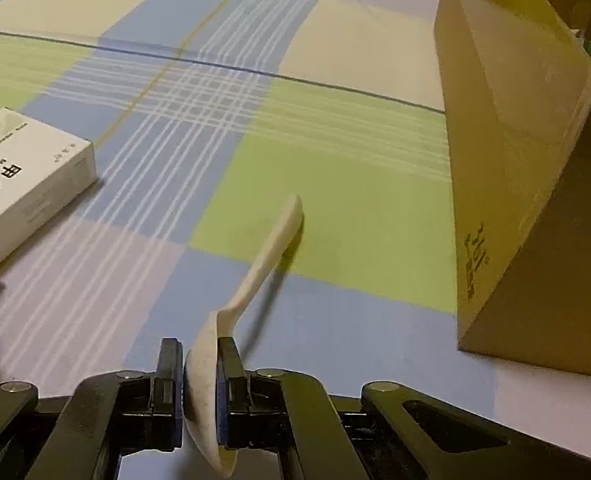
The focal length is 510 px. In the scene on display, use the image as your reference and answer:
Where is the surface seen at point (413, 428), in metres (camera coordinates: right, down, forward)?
(0.020, 0.030, 0.078)

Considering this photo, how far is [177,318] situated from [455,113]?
209 millimetres

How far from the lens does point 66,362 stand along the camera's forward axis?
18.1cm

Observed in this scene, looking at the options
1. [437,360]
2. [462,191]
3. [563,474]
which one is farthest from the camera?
[462,191]

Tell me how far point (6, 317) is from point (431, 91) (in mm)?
311

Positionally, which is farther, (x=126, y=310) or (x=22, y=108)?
(x=22, y=108)

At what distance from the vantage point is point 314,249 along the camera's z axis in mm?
241

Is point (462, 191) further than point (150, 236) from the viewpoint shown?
Yes

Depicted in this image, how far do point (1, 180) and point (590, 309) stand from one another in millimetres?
254

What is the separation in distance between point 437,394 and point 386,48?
0.967 ft

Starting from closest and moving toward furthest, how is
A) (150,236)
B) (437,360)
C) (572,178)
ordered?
(572,178) < (437,360) < (150,236)

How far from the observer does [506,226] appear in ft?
0.601

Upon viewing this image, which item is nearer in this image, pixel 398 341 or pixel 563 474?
pixel 563 474

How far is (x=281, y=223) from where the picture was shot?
239 mm

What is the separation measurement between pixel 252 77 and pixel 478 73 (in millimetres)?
155

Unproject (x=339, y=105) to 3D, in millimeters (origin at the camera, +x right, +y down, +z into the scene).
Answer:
(31, -87, 331)

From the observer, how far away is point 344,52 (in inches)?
15.11

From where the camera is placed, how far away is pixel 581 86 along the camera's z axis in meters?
0.132

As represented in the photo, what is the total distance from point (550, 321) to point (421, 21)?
351 mm

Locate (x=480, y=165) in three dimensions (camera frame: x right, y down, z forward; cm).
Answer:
(8.8, -3.3, 23.2)

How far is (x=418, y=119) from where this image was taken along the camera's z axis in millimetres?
332

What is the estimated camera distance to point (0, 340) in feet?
0.594

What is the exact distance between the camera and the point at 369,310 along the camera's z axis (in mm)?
222
